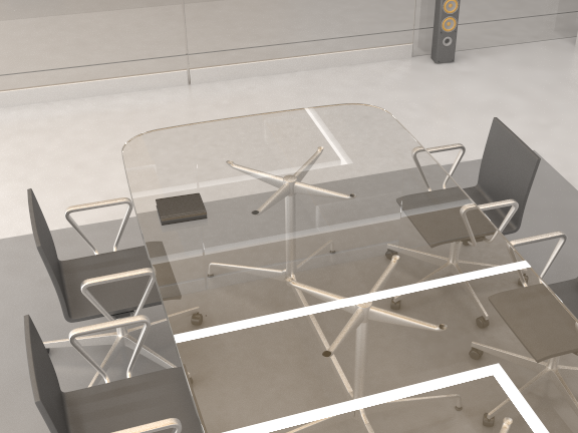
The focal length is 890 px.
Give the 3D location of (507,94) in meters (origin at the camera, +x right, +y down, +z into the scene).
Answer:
(1.55, -0.87, 6.25)

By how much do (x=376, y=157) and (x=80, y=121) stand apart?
2572 millimetres

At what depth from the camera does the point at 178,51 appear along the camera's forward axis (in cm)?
623

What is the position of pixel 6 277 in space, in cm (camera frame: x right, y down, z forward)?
(-138, 30, 453)

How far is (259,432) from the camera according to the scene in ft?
8.79

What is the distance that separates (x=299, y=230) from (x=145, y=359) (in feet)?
3.26

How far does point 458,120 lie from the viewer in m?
5.92

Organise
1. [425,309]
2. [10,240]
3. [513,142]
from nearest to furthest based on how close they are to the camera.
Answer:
[425,309]
[513,142]
[10,240]

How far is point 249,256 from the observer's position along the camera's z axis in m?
3.43

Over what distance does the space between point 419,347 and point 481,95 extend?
3.63 m

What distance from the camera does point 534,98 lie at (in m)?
6.20

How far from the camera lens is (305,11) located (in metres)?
6.34

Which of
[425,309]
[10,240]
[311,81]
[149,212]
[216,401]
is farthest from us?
[311,81]

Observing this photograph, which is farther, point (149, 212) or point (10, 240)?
point (10, 240)

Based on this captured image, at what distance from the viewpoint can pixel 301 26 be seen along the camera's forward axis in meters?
6.39

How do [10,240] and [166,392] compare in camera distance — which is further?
[10,240]

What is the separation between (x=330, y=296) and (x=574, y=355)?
2.89 ft

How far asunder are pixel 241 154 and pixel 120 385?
1.26 metres

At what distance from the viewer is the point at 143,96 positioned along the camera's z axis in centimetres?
623

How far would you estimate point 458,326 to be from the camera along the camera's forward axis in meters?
3.07

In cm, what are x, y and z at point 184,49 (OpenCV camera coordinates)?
(-71, -115, 623)

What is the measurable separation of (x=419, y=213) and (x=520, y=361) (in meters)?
0.93

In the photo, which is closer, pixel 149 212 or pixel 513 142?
pixel 149 212
